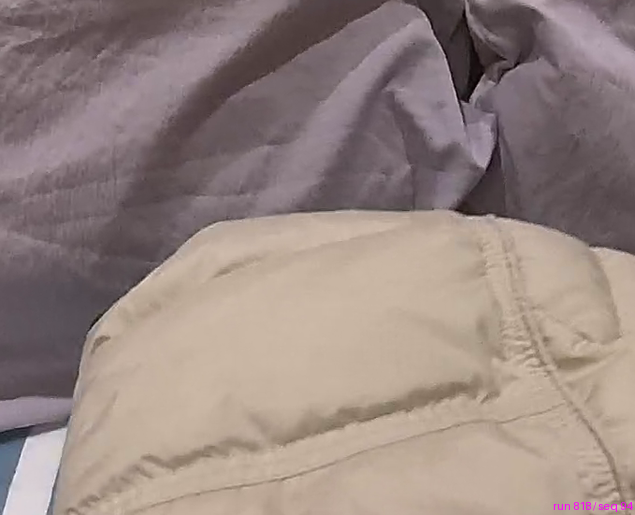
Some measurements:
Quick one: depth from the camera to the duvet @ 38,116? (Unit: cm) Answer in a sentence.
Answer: The camera is 24.7 centimeters from the duvet @ 38,116.
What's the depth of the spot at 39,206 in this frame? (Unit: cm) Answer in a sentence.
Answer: The spot at 39,206 sits about 25.0 centimeters away.
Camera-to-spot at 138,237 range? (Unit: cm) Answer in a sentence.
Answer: The spot at 138,237 sits about 26.5 centimeters away.
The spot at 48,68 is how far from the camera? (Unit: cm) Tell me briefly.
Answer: Looks like 24.4 centimeters.
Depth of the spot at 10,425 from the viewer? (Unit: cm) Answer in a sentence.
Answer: The camera is 28.8 centimeters from the spot at 10,425.
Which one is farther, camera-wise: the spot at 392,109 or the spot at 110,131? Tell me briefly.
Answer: The spot at 392,109, by depth.
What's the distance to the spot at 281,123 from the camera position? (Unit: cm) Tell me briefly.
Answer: 28.2 centimeters.
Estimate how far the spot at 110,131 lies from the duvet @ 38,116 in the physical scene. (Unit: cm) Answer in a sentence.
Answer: I get 3.9 centimeters.
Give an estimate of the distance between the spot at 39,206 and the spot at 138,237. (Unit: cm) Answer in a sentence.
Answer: I'd say 5.1 centimeters.
